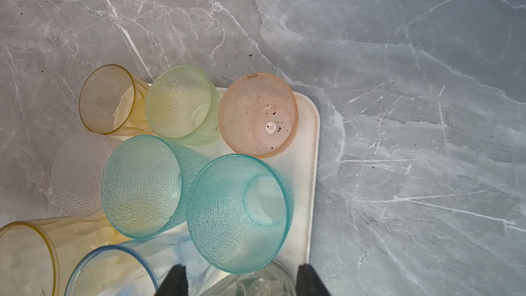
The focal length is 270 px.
**How do I get the dimpled teal tumbler near x=240, y=198 to the location of the tall translucent green faceted tumbler near x=184, y=97? Answer in camera directions: left/right, up/down, forward/back. (Unit: inches) Count right and up and forward as positive.**
-2.2, 3.0, 2.6

**Is the width of the dimpled teal tumbler near x=240, y=198 too great for fingers that open to 5 inches?**
no

